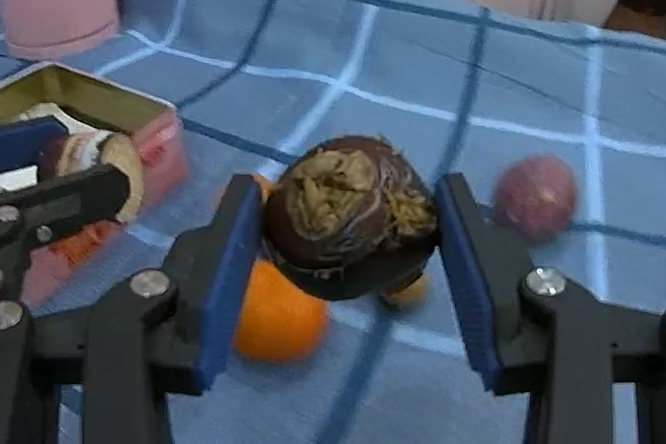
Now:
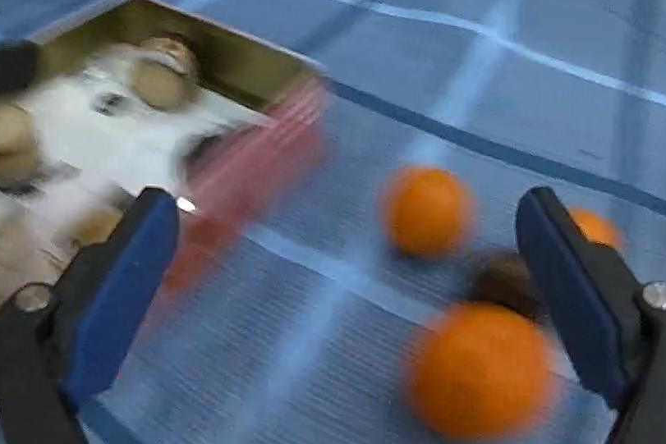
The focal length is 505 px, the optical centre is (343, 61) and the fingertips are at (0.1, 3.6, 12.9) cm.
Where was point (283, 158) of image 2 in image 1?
[151, 173]
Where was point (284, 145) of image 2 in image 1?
[147, 163]
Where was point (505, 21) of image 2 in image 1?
[350, 72]
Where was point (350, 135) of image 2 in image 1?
[212, 163]
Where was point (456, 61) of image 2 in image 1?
[304, 106]
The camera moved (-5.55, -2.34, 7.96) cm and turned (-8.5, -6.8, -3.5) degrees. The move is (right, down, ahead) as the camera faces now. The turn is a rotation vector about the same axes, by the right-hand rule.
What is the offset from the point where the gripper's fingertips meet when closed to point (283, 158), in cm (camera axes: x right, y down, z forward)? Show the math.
Same point in image 1: (151, 173)
Lens distortion: too large to triangulate
Depth by eye: about 20.7 cm
Right of the camera = (x - centre x) * depth / focal length = (283 - 343) * 20.7 / 505 = -2.5 cm
Down from the camera = (y - centre y) * depth / focal length = (158 - 61) * 20.7 / 505 = 4.0 cm
Offset = (right, down, depth) - fingertips = (-2.5, 4.0, 20.7) - (0.1, 3.6, 12.9) = (-2.6, 0.4, 7.8) cm
Between the fingers? no
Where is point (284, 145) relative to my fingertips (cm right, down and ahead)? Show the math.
Same point in image 1: (147, 163)
Lens distortion: too large to triangulate
Depth by eye: about 20.5 cm
Right of the camera = (x - centre x) * depth / focal length = (284 - 343) * 20.5 / 505 = -2.4 cm
Down from the camera = (y - centre y) * depth / focal length = (145 - 61) * 20.5 / 505 = 3.4 cm
Offset = (right, down, depth) - fingertips = (-2.4, 3.4, 20.5) - (0.1, 3.6, 12.9) = (-2.5, -0.2, 7.6) cm
Between the fingers? no
